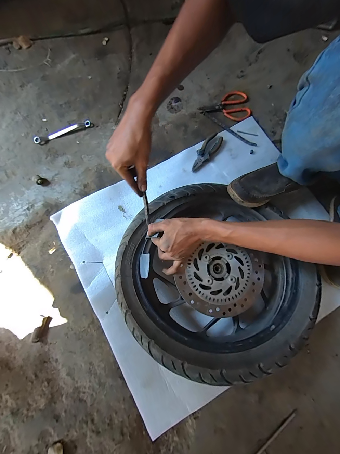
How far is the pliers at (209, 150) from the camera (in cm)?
63.4
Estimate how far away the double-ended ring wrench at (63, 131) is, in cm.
64.6
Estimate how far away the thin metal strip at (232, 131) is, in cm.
66.0
